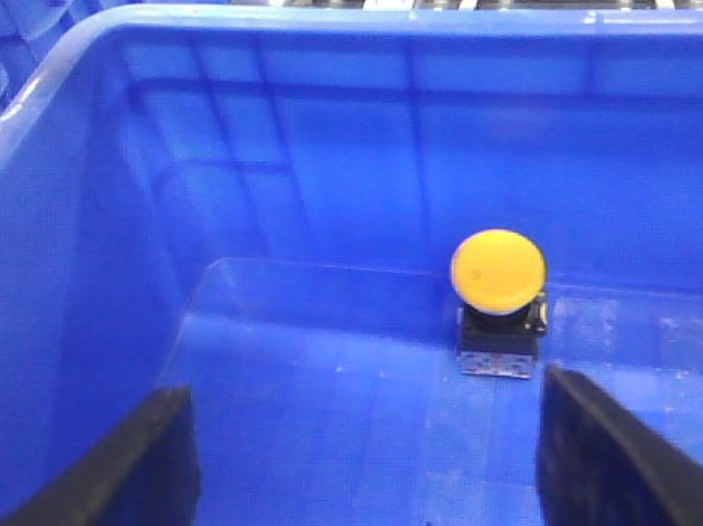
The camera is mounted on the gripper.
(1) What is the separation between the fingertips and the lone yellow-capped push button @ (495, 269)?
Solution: 19.4 cm
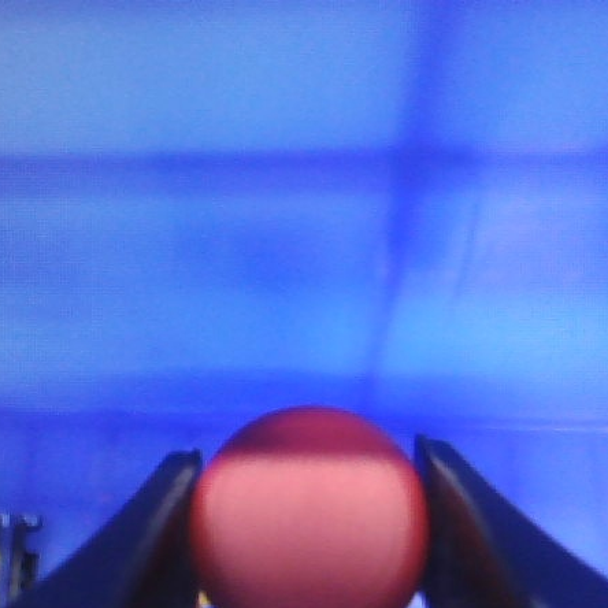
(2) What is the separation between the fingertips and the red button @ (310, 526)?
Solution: 2.1 cm
